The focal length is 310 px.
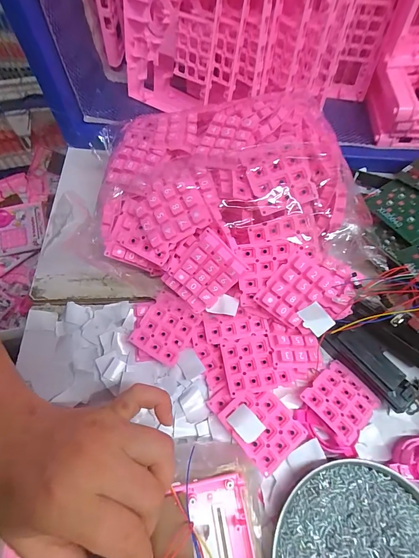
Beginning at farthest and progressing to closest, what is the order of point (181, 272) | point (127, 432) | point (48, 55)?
point (48, 55)
point (181, 272)
point (127, 432)

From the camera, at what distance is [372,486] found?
0.794ft

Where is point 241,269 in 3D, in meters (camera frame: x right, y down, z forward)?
(0.026, -0.008, 0.254)

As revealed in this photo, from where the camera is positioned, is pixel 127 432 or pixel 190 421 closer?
pixel 127 432

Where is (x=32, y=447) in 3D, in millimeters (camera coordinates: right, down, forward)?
(-109, 103, 189)

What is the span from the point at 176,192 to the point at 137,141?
89 mm

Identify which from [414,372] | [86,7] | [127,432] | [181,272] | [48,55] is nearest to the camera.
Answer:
[127,432]

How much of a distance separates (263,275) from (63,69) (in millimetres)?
329

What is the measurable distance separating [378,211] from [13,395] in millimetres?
374

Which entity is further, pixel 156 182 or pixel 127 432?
pixel 156 182

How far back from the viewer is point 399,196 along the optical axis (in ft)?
1.098

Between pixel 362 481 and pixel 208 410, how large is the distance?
0.134 meters

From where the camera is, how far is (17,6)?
0.947ft

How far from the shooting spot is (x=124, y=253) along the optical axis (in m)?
0.293

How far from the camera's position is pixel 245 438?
9.94 inches

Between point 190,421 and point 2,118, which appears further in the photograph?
point 2,118

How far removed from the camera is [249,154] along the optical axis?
0.875ft

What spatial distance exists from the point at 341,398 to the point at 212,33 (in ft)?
1.343

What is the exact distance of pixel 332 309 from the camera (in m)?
0.285

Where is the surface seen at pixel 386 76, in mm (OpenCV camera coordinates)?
(224, -256, 390)

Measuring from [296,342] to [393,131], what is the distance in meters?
0.292

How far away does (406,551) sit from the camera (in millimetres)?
217

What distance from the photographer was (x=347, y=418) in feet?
0.844
